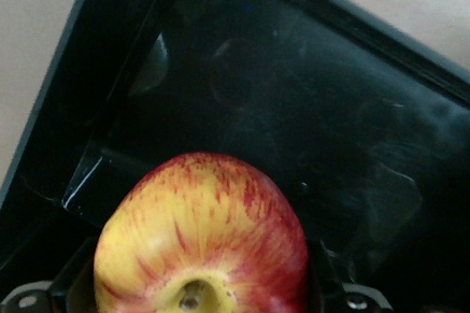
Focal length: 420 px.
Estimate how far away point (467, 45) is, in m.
0.259
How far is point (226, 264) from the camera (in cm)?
11.9
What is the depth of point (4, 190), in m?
0.205
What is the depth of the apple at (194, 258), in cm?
13.0
